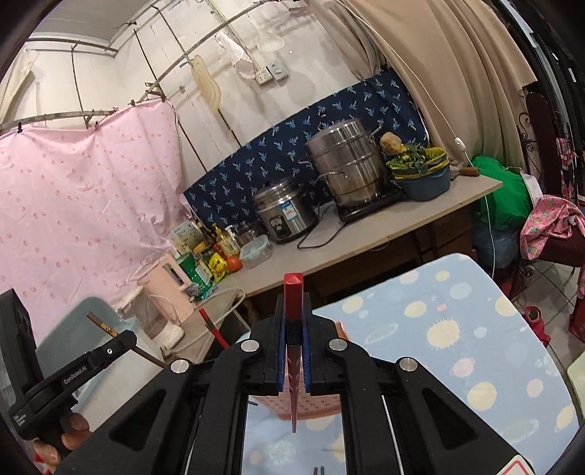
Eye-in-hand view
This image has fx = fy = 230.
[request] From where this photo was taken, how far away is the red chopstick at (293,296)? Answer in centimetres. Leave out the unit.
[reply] 9.5
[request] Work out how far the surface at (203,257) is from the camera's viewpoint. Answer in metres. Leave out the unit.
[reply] 1.127
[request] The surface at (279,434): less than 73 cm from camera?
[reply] yes
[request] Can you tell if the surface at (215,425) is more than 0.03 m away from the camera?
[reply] yes
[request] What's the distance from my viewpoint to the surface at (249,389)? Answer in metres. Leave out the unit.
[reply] 0.066
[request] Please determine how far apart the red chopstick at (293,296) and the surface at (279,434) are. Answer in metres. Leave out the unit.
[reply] 0.371
